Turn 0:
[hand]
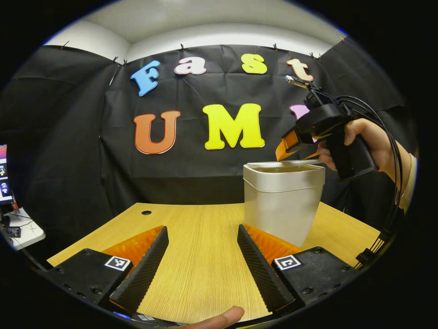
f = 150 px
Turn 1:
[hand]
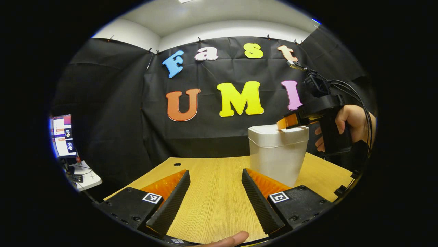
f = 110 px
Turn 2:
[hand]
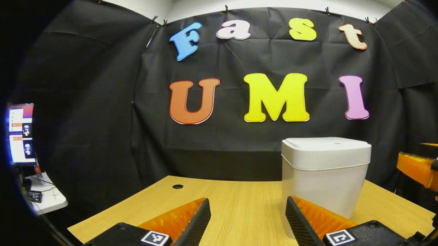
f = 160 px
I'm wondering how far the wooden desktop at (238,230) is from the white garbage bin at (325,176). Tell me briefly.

I'd say 11.6 inches.

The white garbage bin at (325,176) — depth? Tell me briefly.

Depth: 9.2 inches.

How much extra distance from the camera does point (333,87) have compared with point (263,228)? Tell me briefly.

Around 13.3 inches deeper.

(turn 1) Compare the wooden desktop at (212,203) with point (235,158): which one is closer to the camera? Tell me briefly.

The wooden desktop at (212,203) is in front.

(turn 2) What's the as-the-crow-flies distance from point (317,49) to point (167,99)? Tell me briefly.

My estimate is 37.3 inches.

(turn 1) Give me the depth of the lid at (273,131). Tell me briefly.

About 11.4 inches.

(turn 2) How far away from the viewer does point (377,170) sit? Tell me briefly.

The camera is 20.9 inches from point (377,170).

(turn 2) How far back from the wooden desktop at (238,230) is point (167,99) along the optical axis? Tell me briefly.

by 21.8 inches

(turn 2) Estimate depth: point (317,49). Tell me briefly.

It's about 28.5 inches away.

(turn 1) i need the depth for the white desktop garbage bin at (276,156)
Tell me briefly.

Roughly 10.9 inches from the viewpoint.

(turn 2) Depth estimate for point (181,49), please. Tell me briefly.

Around 36.2 inches.

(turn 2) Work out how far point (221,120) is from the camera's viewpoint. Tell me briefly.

It's 32.1 inches away.

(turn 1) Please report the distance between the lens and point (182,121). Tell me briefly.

Close to 32.0 inches.

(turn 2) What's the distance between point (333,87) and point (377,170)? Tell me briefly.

Around 25.2 inches.

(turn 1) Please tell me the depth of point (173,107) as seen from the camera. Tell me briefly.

That's 32.2 inches.

